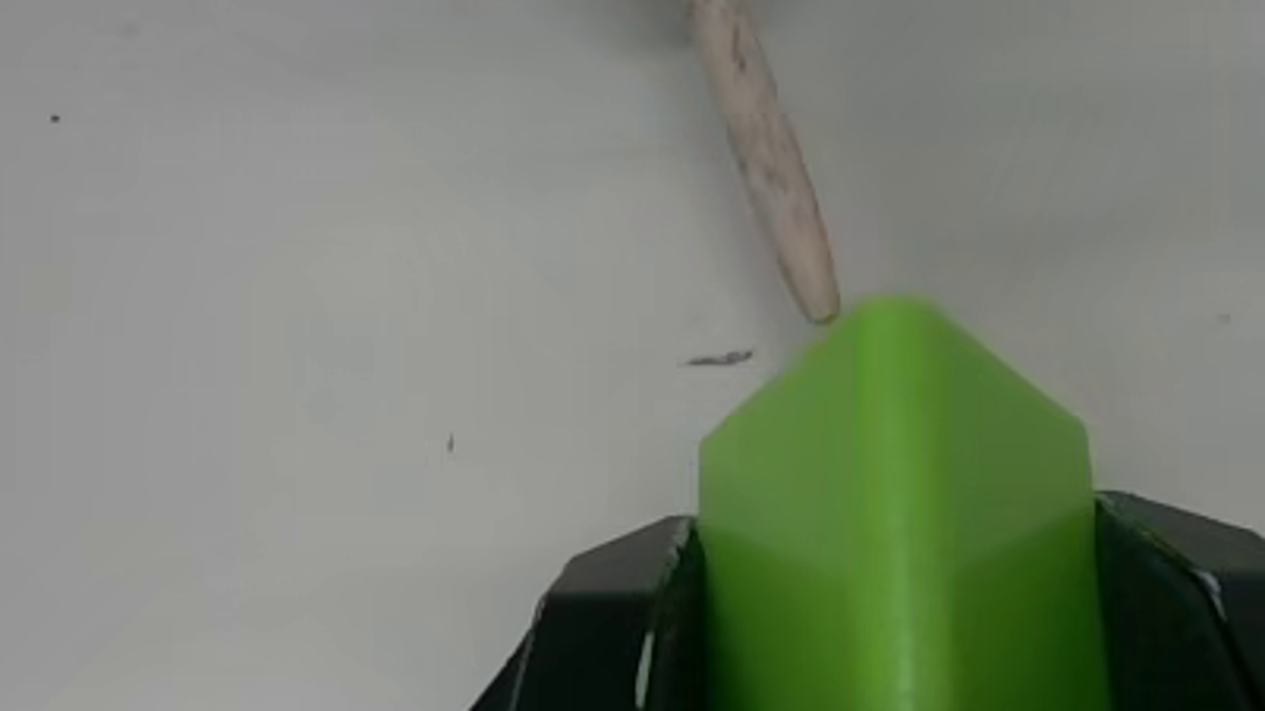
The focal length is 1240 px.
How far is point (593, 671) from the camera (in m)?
0.072
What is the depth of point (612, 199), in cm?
11.6
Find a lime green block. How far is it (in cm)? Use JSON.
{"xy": [898, 489], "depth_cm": 7.9}
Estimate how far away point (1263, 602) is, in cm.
7.3
